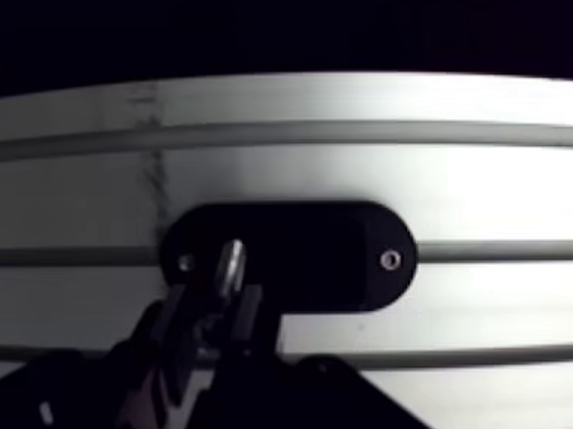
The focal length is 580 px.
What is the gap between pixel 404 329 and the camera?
0.791 feet

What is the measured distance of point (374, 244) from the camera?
223mm

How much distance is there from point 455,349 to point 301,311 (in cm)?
7.3

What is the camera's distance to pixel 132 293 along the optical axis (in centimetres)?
24.6

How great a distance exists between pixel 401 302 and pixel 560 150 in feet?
0.31

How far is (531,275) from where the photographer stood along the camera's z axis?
23.2cm

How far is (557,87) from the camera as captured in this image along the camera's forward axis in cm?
21.6

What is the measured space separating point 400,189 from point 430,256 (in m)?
0.03

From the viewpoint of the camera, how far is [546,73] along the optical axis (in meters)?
0.21

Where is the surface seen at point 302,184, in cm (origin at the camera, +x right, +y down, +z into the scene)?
(0.7, -1.2, 23.1)

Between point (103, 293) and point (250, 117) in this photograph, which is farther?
point (103, 293)

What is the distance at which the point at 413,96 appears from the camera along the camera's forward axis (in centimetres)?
22.1

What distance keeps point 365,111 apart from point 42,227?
15.0 centimetres

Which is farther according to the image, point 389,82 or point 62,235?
point 62,235

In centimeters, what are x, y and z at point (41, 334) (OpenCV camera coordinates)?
(-11.9, 5.6, 25.4)

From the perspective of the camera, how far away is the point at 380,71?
0.22 metres

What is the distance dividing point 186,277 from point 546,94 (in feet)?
0.55

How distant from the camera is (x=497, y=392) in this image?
0.24m

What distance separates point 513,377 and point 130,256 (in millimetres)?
183

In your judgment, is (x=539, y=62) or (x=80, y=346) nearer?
(x=539, y=62)

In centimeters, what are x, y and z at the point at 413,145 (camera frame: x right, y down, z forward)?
(5.1, -2.8, 22.5)
